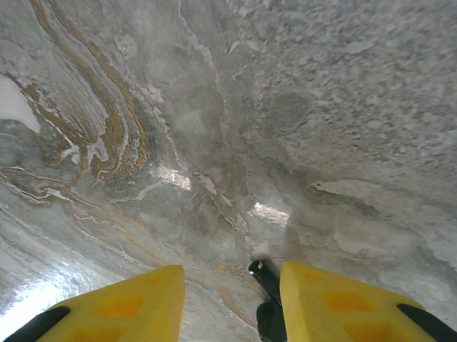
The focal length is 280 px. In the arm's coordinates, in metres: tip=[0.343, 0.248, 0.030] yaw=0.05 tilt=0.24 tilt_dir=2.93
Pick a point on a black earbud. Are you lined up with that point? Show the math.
Black earbud: pixel (268, 313)
Where the gripper would land: (240, 253)
Gap right in the picture ≈ 0.012 m
Gap up in the picture ≈ -0.022 m
Picture right, in the arm's axes = (cos(yaw), sin(yaw)) = (cos(0.05), sin(0.05)) = (0.999, 0.050)
Picture up, in the arm's axes = (-sin(yaw), cos(yaw)) = (-0.050, 0.999)
Move = gap right * picture right + gap up * picture up = 0.012 * (0.999, 0.050) + (-0.022) * (-0.050, 0.999) = (0.013, -0.021) m
Target = tip + move = (0.343, 0.248) + (0.013, -0.021) = (0.356, 0.227) m
Distance to move = sqrt(0.013^2 + (-0.021)^2) = 0.025 m
Lined up (within 0.02 m)? 0.025 >= 0.02, so no
